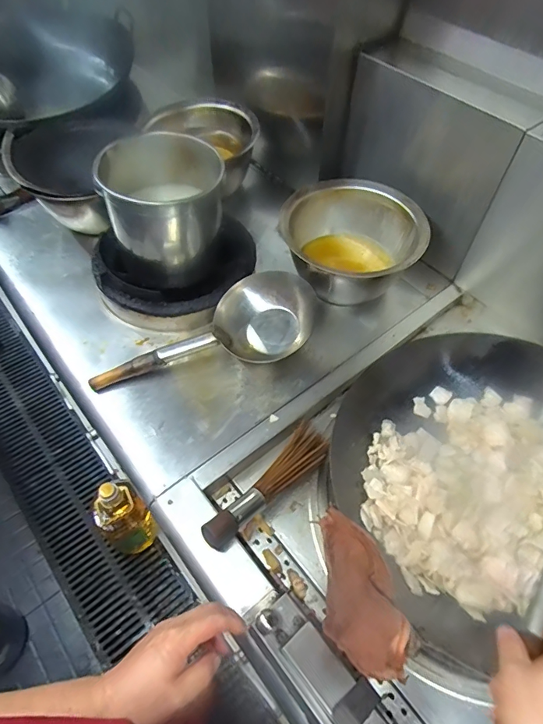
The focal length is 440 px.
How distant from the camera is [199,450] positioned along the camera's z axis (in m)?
0.750

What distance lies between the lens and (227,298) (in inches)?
35.20

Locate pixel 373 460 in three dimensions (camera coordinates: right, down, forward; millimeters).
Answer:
(163, 157, 704)

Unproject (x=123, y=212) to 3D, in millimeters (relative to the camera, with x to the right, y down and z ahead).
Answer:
(-274, -277, 813)

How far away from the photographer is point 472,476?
74.1 cm

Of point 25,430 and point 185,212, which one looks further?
point 25,430

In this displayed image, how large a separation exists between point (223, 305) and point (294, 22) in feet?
2.936

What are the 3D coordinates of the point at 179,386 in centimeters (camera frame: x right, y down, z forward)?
(-17.1, 4.6, 82.1)

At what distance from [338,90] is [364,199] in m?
0.242

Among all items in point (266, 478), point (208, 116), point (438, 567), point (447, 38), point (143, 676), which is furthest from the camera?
point (208, 116)

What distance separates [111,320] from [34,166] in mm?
453

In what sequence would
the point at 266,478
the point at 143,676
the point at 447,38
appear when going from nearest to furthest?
the point at 143,676, the point at 266,478, the point at 447,38

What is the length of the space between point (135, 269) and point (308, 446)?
0.499m

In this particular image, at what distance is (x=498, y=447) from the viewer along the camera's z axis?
750 millimetres

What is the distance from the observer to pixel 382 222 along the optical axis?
98.3 centimetres

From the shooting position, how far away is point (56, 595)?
1.336 meters

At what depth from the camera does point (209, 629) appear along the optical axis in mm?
454

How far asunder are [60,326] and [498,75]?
3.322ft

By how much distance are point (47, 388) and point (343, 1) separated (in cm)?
158.7

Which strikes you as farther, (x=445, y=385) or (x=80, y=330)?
(x=80, y=330)

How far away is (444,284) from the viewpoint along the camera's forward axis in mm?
1015

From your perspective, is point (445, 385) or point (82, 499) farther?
point (82, 499)

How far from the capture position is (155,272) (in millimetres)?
898
